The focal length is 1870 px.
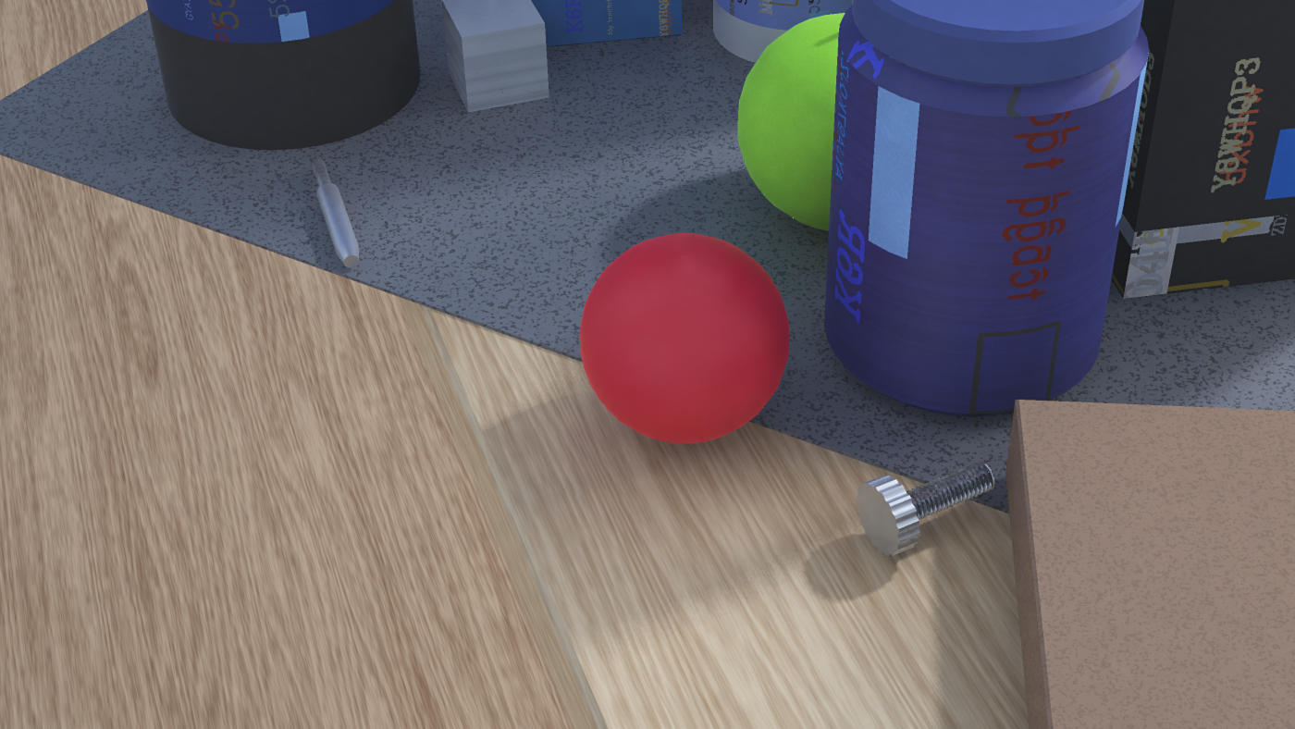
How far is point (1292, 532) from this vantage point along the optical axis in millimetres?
433

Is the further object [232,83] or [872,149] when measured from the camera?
[232,83]

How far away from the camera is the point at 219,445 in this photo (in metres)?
1.942

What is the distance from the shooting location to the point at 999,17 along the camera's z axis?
1.443 feet

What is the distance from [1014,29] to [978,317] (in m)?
0.080

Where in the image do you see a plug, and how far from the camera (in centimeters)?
(336, 216), 57.8 centimeters

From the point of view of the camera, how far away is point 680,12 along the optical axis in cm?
67.1

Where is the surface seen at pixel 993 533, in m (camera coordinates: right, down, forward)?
(0.088, 0.043, 0.475)

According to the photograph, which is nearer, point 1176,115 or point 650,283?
point 650,283

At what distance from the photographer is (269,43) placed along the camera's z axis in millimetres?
598

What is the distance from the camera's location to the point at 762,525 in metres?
0.479

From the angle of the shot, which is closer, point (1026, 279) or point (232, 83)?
point (1026, 279)

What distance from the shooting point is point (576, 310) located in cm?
55.0

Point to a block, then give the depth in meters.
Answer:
(496,52), 0.628 meters

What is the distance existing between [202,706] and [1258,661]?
54.68 inches

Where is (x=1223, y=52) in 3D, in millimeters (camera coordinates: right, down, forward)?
(154, -83, 500)

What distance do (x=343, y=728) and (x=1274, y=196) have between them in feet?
4.100

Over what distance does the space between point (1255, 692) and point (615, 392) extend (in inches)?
6.73

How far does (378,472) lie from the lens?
1.905 m
